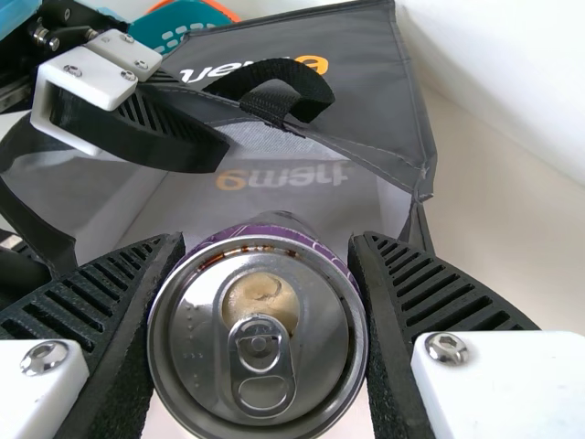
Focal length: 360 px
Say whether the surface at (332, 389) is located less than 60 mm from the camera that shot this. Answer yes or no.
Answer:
no
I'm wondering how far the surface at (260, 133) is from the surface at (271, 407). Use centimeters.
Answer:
17.1 cm
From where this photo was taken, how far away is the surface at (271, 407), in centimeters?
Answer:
8.4 cm
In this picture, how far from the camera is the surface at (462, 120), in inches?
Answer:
18.8 in
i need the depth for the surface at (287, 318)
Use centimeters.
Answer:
8.9 cm
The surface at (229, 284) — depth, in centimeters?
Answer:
8.9 cm
